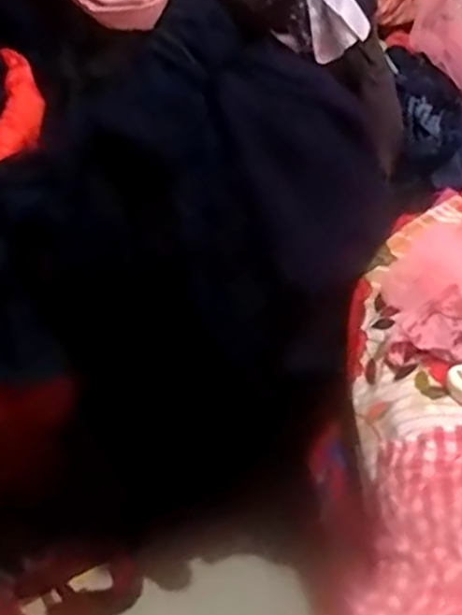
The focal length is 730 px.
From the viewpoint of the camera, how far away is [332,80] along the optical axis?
2.984ft

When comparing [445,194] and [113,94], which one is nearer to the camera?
[113,94]

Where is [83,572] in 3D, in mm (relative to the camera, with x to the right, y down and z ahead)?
(-202, 361, 1079)

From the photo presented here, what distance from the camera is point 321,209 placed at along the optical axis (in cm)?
89.5

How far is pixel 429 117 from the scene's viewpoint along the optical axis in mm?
1038

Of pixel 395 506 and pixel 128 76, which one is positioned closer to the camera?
pixel 395 506

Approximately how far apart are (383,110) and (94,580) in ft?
2.521

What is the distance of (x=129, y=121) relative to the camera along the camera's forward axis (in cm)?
76.5

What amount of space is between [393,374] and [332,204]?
243 mm

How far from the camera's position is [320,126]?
85.2 cm

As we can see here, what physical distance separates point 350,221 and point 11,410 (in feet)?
1.631

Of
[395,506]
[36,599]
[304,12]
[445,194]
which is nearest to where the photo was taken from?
[395,506]

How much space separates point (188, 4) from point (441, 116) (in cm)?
45.4

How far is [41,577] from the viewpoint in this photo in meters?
1.070

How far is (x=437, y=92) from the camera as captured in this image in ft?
3.512

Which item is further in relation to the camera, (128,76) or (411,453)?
(128,76)

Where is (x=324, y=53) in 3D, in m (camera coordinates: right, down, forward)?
(0.121, -0.325, 0.892)

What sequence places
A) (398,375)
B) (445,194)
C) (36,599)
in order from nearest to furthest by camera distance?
(398,375) < (445,194) < (36,599)

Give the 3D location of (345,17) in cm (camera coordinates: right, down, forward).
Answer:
(14.2, -35.9, 85.5)

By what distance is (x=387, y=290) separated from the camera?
2.729ft

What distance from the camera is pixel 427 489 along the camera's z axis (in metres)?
0.632

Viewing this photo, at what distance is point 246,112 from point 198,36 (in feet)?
0.329

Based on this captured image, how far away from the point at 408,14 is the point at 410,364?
0.951 metres
